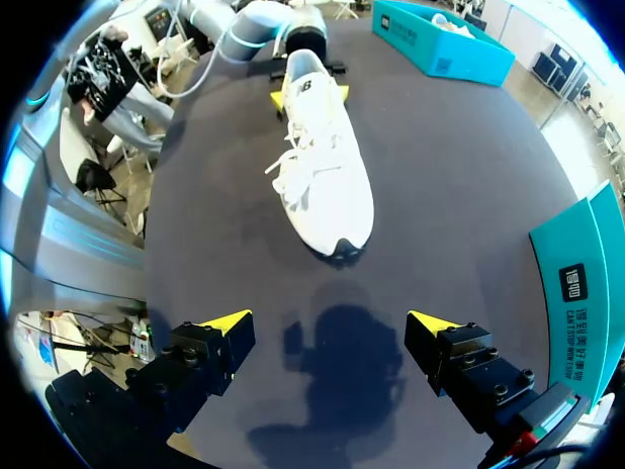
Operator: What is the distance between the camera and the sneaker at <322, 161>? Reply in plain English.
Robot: Looks like 19.4 centimeters.
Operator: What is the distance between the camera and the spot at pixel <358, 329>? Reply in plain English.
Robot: Looks like 21.9 centimeters.
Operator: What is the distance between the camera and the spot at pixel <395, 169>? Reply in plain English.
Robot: Looks like 27.5 centimeters.
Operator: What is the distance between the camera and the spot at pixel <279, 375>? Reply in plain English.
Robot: Looks like 21.3 centimeters.
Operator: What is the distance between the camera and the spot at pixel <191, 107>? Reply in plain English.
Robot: Looks like 40.8 centimeters.
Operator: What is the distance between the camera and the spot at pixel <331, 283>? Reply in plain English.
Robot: Looks like 24.0 centimeters.
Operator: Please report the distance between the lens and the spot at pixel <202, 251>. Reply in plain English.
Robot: Roughly 27.5 centimeters from the viewpoint.
